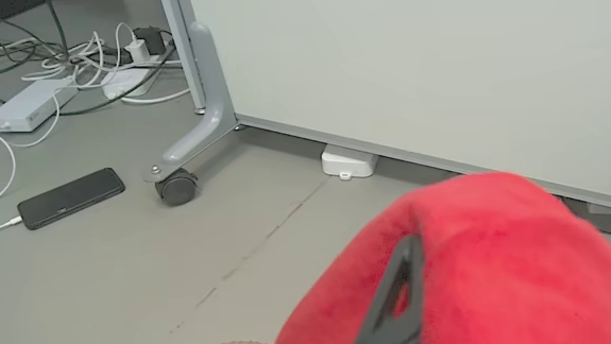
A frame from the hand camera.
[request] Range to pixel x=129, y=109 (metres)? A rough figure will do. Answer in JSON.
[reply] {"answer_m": 1.25}
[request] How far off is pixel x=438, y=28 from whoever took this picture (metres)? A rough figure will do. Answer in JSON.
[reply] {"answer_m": 0.69}
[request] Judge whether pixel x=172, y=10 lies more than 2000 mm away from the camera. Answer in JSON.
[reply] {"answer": false}
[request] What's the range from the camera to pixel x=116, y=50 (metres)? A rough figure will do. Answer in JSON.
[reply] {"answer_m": 1.47}
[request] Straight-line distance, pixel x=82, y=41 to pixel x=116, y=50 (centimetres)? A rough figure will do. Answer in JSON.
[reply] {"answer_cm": 22}
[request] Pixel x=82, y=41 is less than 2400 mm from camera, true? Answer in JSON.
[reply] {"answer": true}
